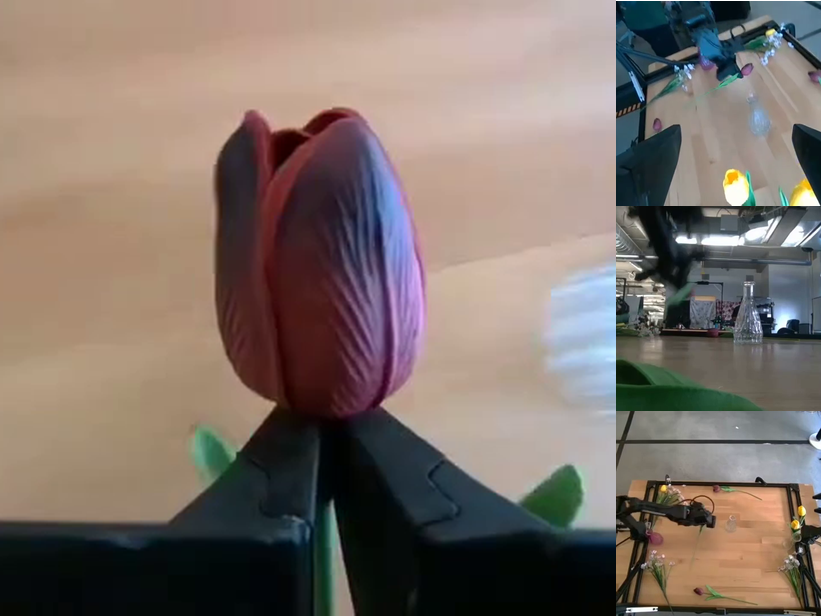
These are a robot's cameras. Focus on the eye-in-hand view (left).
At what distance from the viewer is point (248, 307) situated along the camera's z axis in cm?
8.6

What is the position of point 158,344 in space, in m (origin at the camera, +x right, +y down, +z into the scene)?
(-0.053, 0.013, 0.190)

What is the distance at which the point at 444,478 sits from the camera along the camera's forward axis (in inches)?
2.69

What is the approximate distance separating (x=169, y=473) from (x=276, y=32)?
0.573 ft

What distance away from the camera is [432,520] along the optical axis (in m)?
0.059

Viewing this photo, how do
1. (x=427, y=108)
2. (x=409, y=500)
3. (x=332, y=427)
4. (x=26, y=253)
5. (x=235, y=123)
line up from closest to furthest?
(x=409, y=500) < (x=332, y=427) < (x=26, y=253) < (x=235, y=123) < (x=427, y=108)

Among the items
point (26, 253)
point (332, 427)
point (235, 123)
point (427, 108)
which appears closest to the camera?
point (332, 427)

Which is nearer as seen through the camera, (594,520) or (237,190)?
(237,190)

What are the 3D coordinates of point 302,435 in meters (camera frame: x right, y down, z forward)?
(-0.001, 0.019, 0.081)

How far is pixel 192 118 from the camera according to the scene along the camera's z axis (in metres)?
0.206

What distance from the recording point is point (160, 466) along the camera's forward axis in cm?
18.5

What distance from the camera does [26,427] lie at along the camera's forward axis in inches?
6.86

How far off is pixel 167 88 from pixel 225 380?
11.2cm

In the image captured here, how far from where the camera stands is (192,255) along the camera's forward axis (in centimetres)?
19.8

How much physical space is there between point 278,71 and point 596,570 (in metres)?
0.216

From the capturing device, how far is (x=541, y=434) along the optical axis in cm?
22.8

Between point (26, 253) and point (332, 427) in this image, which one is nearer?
point (332, 427)

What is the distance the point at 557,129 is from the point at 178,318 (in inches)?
7.32

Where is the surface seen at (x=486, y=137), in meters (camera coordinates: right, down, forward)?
(0.075, -0.072, 0.243)

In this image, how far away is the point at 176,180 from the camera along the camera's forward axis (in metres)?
0.201

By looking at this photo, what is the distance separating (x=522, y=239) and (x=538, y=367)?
0.053 m

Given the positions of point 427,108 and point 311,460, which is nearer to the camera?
point 311,460

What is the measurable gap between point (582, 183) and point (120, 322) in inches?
8.06
